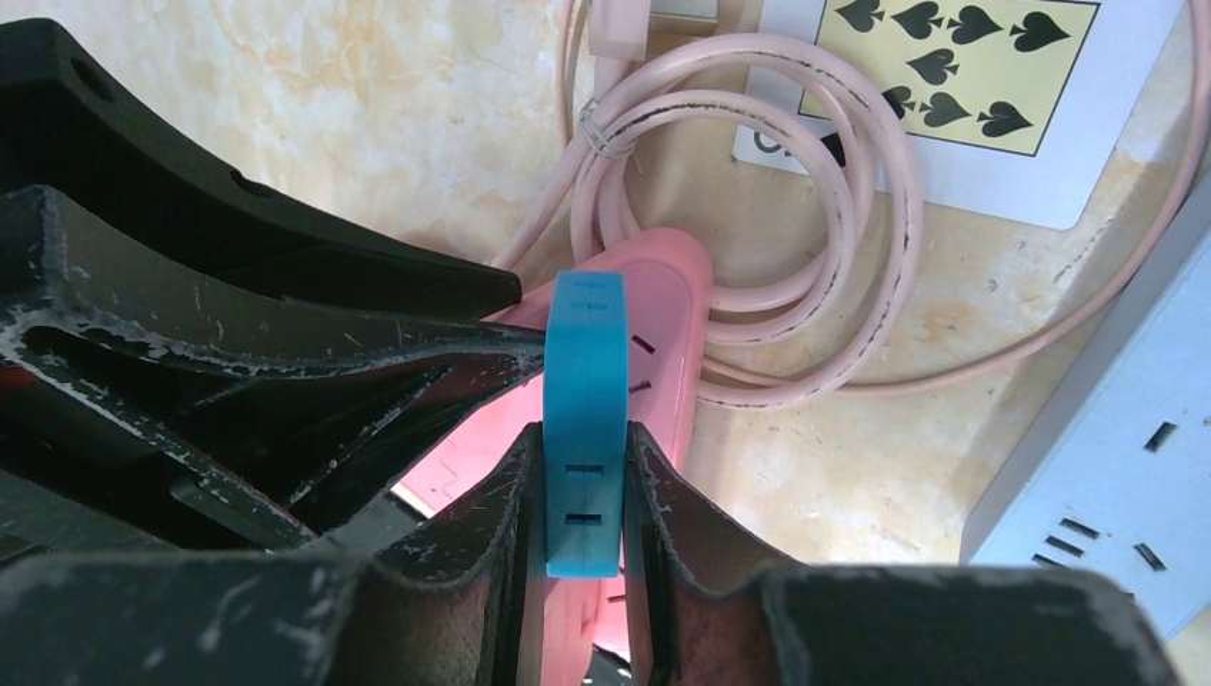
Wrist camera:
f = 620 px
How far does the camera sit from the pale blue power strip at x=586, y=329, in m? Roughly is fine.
~0.12 m.
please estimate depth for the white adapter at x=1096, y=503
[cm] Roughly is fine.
~14 cm.
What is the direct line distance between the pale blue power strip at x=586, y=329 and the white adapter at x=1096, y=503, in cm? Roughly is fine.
~13 cm.
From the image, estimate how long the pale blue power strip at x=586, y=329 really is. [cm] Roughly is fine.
~7 cm.
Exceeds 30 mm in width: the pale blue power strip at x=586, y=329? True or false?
False.
